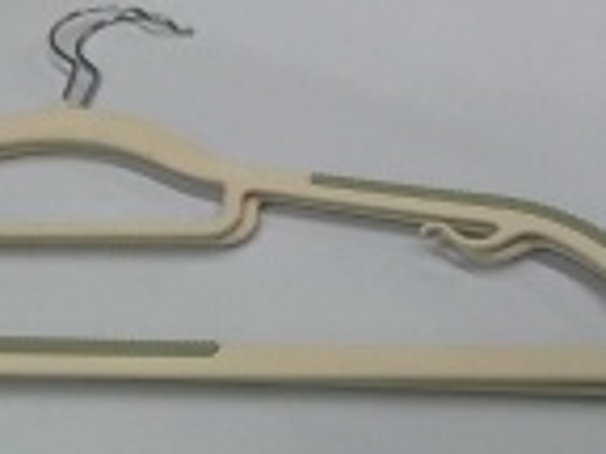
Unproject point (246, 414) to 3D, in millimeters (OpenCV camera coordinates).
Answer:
(-16, 52, 260)

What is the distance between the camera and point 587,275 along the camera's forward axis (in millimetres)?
292

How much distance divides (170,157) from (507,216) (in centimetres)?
12.3

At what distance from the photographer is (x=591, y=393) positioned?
0.848 ft

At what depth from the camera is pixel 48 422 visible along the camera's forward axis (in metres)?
0.260

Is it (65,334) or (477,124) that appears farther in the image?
(477,124)

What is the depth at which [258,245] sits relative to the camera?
307mm

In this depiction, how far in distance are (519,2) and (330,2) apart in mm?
85

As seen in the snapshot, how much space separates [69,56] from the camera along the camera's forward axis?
15.54 inches

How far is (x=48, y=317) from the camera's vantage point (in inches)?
11.37

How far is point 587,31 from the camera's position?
0.389m

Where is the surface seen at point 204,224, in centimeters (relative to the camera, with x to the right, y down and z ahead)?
(-3.4, -0.1, 31.1)

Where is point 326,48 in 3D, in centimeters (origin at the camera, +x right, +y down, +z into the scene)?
(1.0, -7.8, 39.2)

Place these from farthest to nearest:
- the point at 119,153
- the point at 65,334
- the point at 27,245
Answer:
the point at 119,153
the point at 27,245
the point at 65,334

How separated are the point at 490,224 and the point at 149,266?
0.373 feet

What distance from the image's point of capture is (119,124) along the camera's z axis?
35.4 cm

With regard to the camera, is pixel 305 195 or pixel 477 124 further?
pixel 477 124

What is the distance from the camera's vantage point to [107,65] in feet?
1.286

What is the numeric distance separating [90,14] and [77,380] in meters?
0.213

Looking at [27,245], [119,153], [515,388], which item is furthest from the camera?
[119,153]

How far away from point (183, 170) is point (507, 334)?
0.425 ft

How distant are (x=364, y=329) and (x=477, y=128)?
0.350 ft
